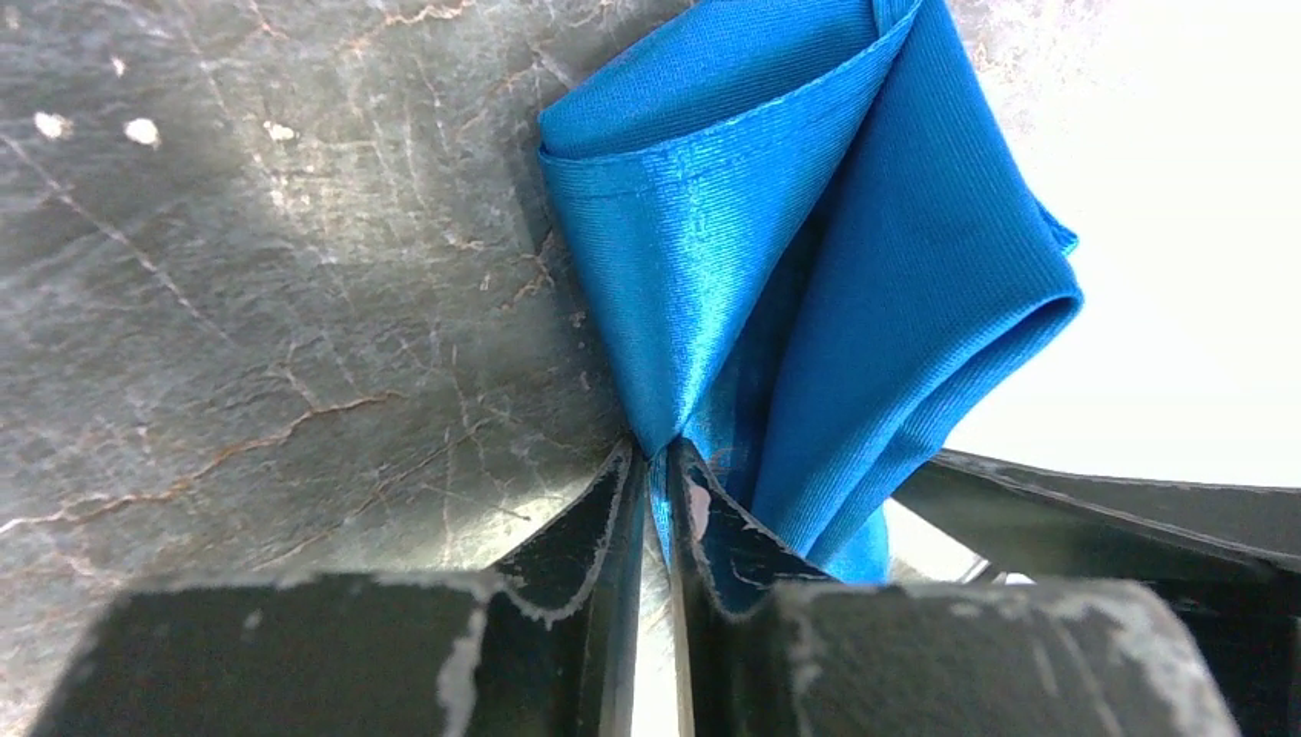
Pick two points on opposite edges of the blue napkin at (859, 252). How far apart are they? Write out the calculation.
Actual size ≈ 7.7 cm
Opposite edges: (619, 388), (1014, 165)
Size in pixels = √((1014 − 619)² + (388 − 165)²) = 454 px
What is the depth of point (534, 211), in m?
0.11
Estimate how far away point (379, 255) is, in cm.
9.5
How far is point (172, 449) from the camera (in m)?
0.09
